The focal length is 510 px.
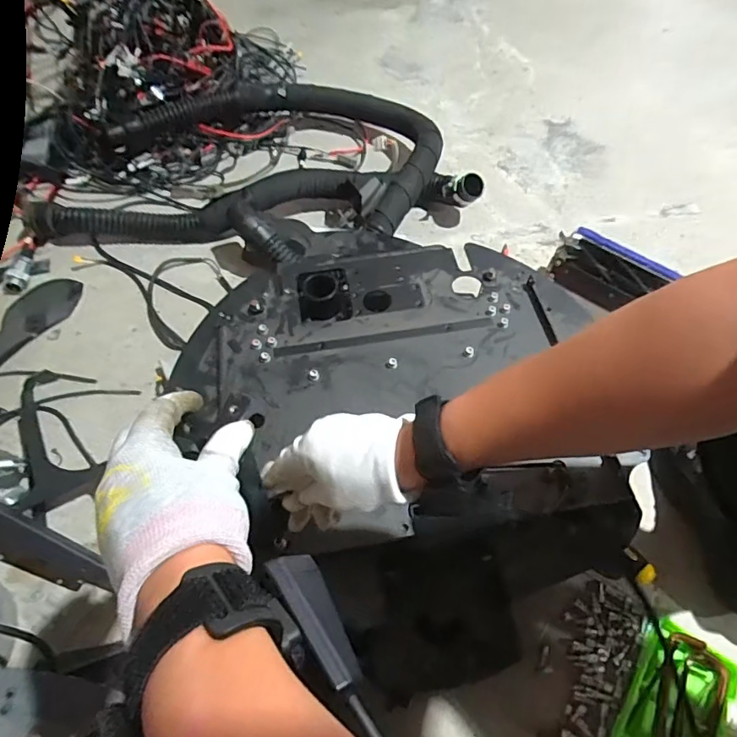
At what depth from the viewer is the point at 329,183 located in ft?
2.970

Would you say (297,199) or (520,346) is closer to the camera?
(520,346)

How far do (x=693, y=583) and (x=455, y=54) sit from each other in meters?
1.217

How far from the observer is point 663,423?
0.277 m

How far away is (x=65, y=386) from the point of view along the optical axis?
0.729 meters

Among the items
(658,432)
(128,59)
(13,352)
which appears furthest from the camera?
(128,59)

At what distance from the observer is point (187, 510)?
9.32 inches

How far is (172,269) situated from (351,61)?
0.721m

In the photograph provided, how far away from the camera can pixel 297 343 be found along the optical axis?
67.1cm

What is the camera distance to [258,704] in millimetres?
165

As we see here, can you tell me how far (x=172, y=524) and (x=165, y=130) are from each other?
96.2cm

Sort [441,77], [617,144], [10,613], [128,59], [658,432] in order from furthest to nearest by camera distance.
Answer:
[441,77]
[617,144]
[128,59]
[10,613]
[658,432]

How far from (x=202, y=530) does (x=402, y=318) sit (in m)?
0.496

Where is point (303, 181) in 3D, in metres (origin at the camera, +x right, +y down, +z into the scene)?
(-0.113, -0.328, 0.897)

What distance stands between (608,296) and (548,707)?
55.5cm

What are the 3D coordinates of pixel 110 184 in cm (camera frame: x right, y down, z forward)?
(-48.1, -34.2, 95.4)

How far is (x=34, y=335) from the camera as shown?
775 millimetres

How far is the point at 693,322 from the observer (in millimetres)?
252

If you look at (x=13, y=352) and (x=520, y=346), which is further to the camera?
(x=13, y=352)

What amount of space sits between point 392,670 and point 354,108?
987mm

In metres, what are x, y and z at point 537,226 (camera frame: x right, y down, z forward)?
(0.314, -0.264, 0.950)

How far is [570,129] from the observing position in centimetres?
110.8

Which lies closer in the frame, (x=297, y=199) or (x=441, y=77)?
(x=297, y=199)
